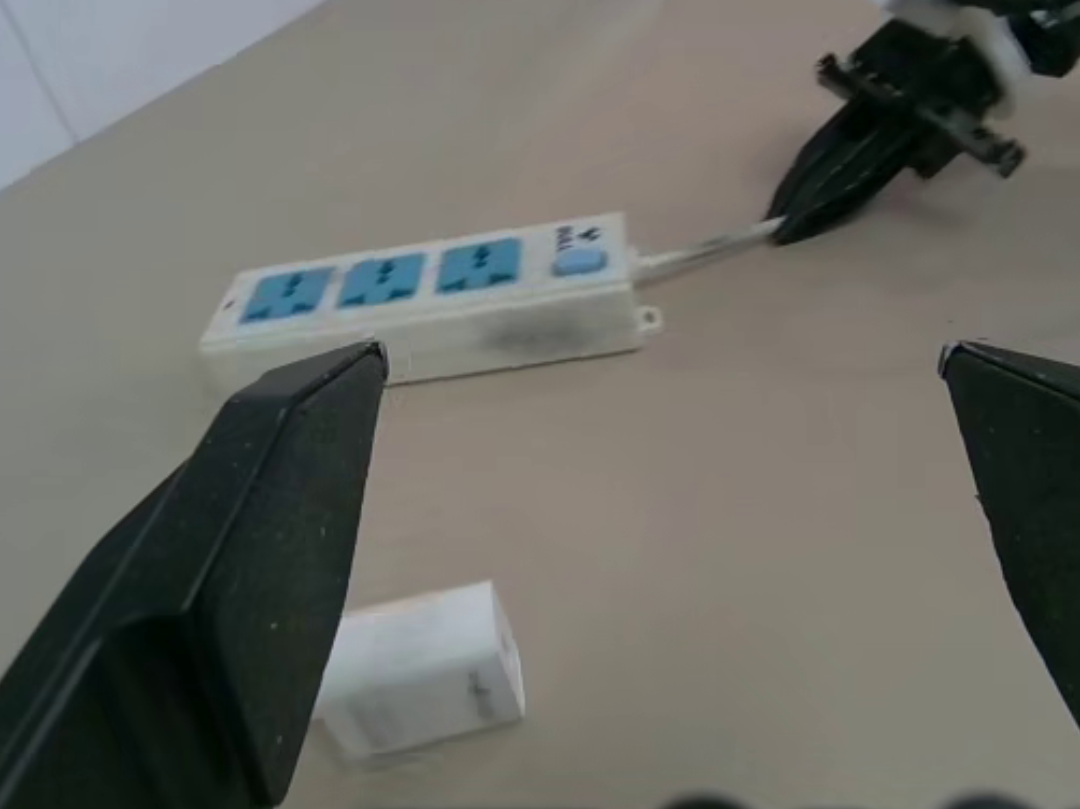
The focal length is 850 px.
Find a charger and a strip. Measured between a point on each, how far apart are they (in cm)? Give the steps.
Charger: pixel (422, 672), depth ≈ 19.4 cm
Strip: pixel (422, 295), depth ≈ 32.6 cm
Offset in the image plane ≈ 9.2 cm
Depth offset = 32.6 - 19.4 = 13.2 cm
Straight-line distance = sqrt(offset in the image plane^2 + depth offset^2) = sqrt(9.2^2 + 13.2^2) = 16.1 cm
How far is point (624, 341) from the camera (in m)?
0.323
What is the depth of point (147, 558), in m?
0.061
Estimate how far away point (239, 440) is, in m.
0.072
